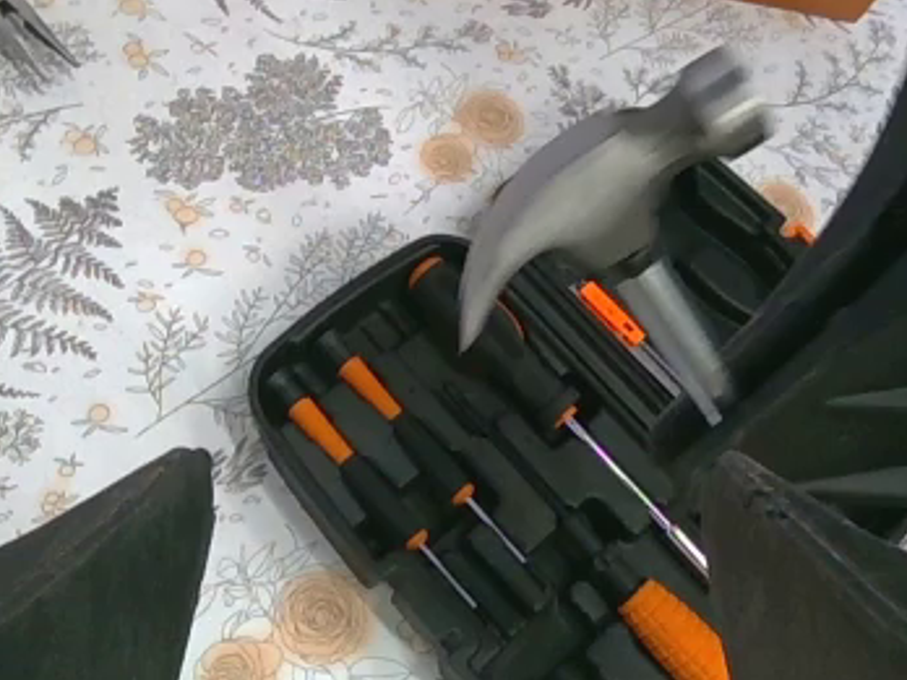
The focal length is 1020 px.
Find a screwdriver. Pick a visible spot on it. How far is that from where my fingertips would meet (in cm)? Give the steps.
Where the fingertips would meet: pixel (452, 472), depth ≈ 14.9 cm
Screwdriver: pixel (381, 501), depth ≈ 41.5 cm
Forward = object depth - fingertip depth = 41.5 - 14.9 = 26.6 cm
Right of the fingertips ≈ -3.5 cm
Down from the fingertips ≈ 4.5 cm
Straight-line distance = √(forward² + right² + down²) = √(26.6² + (-3.5)² + 4.5²) = 27.2 cm
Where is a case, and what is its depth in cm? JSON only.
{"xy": [543, 657], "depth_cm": 42.2}
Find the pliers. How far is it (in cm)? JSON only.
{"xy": [6, 16], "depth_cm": 49.3}
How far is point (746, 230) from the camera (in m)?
0.54
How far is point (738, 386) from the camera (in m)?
0.23
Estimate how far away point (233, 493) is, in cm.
42.7
